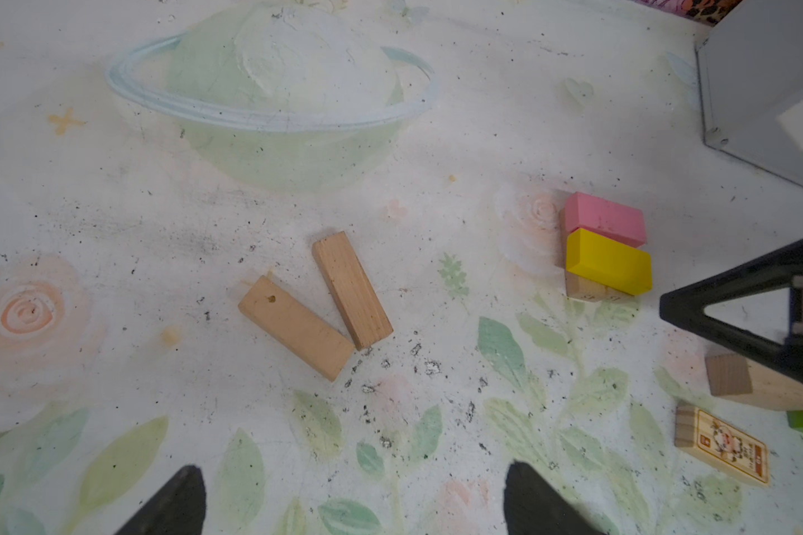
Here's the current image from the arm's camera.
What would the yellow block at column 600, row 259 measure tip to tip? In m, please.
0.066
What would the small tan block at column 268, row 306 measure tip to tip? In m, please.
0.075
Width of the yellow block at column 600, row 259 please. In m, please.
0.034
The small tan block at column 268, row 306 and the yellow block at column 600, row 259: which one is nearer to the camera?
small tan block
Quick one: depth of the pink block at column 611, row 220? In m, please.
0.299
